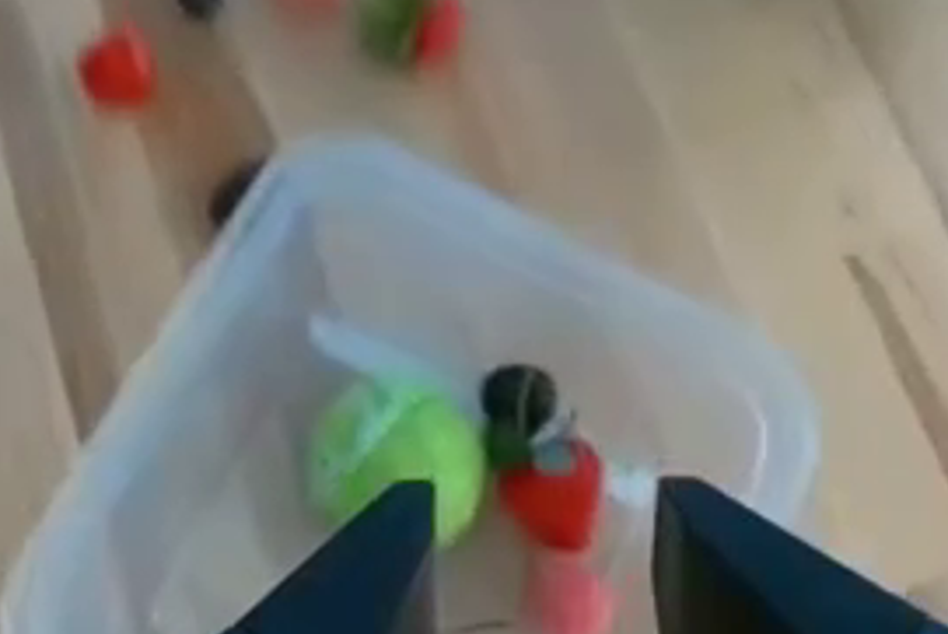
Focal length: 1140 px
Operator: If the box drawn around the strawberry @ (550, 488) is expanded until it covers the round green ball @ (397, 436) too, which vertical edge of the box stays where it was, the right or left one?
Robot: right
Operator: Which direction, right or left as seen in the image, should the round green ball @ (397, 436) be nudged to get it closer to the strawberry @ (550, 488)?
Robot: right
